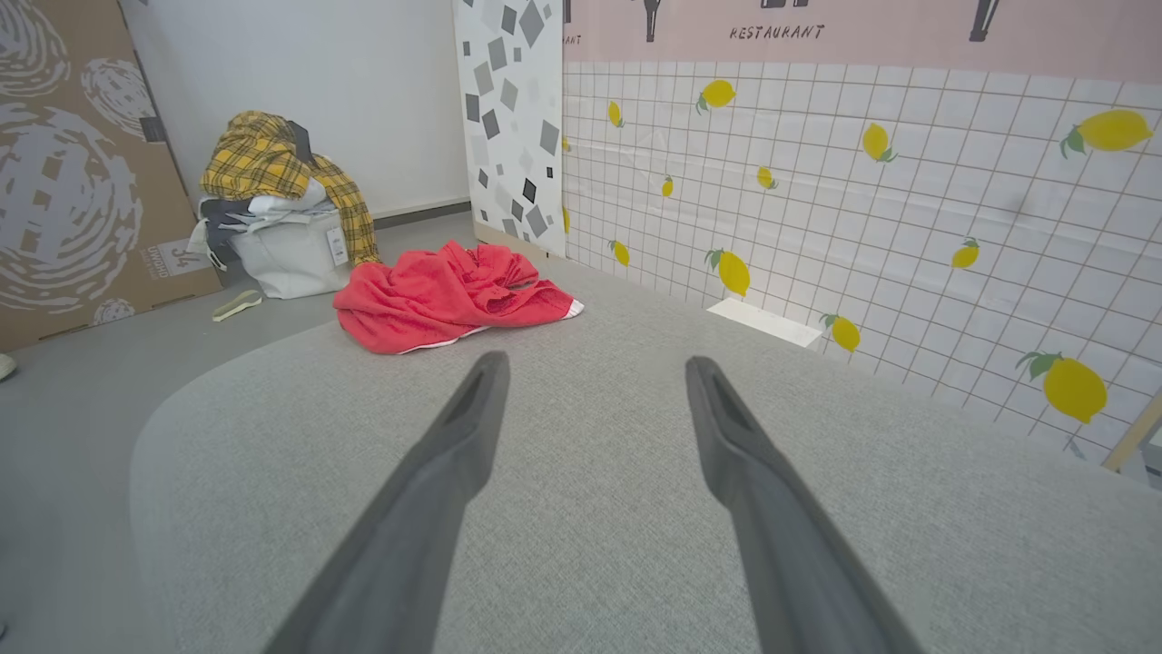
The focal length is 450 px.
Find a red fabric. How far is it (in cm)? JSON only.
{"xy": [457, 289], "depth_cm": 43.8}
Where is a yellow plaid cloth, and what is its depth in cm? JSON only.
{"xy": [256, 166], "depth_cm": 118.7}
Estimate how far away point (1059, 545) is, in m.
0.243
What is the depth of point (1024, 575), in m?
0.227
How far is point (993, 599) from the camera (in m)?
0.217
